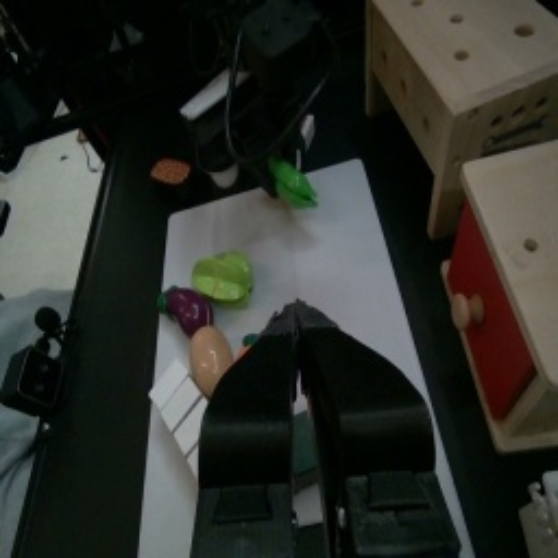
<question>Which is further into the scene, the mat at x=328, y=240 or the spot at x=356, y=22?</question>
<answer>The spot at x=356, y=22, by depth.</answer>
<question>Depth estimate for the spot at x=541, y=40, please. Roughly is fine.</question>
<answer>About 30cm from the camera.</answer>
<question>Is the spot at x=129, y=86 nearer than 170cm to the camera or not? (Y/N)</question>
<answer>Y.</answer>
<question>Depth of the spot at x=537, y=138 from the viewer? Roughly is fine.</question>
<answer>32cm.</answer>
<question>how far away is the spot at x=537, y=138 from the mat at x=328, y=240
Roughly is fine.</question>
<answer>They're about 21cm apart.</answer>
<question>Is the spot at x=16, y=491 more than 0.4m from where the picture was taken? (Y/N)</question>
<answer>Y.</answer>
